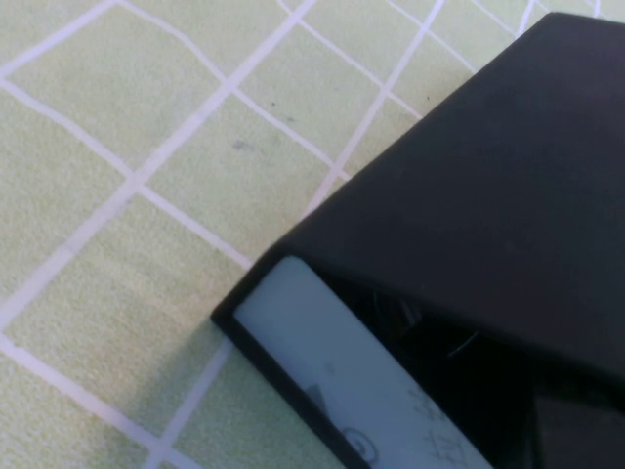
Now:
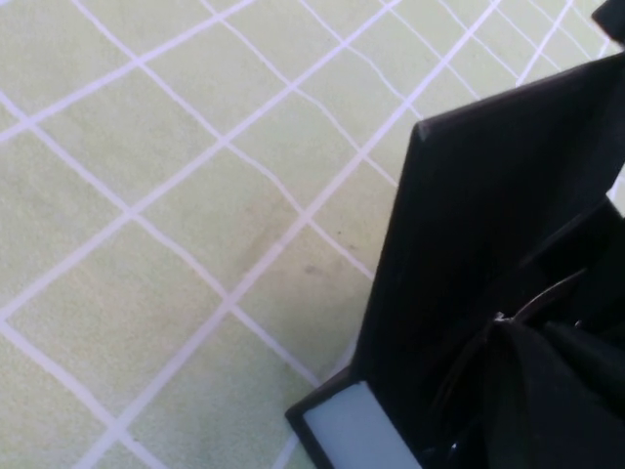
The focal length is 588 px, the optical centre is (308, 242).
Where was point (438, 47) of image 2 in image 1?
out of view
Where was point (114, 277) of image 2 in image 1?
out of view
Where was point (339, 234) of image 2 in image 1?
[273, 104]
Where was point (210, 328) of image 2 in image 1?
[111, 211]
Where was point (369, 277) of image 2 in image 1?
[314, 152]
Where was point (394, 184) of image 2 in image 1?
[337, 51]
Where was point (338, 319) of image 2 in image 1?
[279, 199]
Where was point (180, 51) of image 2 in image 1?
out of view
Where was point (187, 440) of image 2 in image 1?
[89, 342]
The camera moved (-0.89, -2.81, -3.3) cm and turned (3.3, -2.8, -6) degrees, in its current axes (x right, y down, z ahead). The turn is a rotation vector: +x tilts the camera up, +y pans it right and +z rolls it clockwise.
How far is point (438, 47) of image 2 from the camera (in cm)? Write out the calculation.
In image 1: out of view, so can't triangulate
Depth by eye ≈ 30.7 cm
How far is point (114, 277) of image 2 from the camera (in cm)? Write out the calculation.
In image 1: out of view, so can't triangulate
Depth by eye ≈ 16.1 cm
